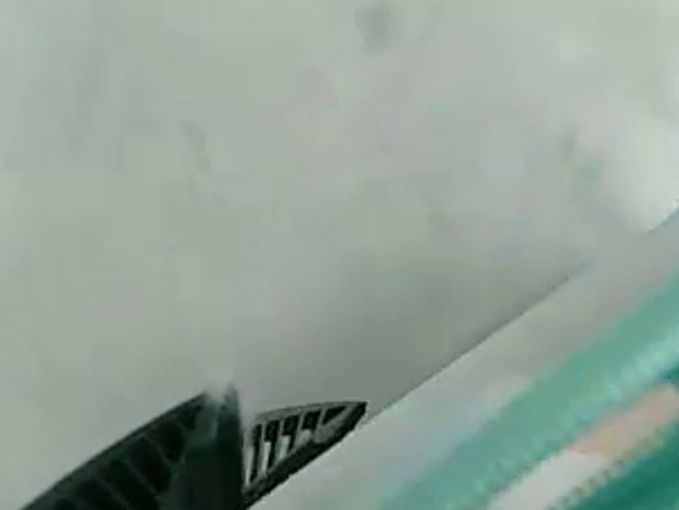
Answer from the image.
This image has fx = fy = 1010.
Prompt: How far does the camera sit from the spot at <12, 445>? Use a full sentence.
Response: From where the picture was taken, the spot at <12, 445> is about 30.8 centimeters away.

Prompt: how far away is the spot at <497, 190> from the camera in this shot
Use a full sentence.
Response: The spot at <497, 190> sits 29.0 centimeters from the camera.

Prompt: What distance is the spot at <592, 23> from the camera at? Use a full sentence.
Response: The camera sees the spot at <592, 23> at a depth of 28.9 centimeters.

Prompt: Along the viewing direction, how far away is the spot at <253, 55>? Use a full sentence.
Response: The spot at <253, 55> lies at roughly 30.6 centimeters from the camera.

Prompt: What is the Euclidean distance between the spot at <77, 125> and the spot at <497, 190>? Use a full sentence.
Response: The spot at <497, 190> lies at a distance from the spot at <77, 125> of about 13.0 centimeters.

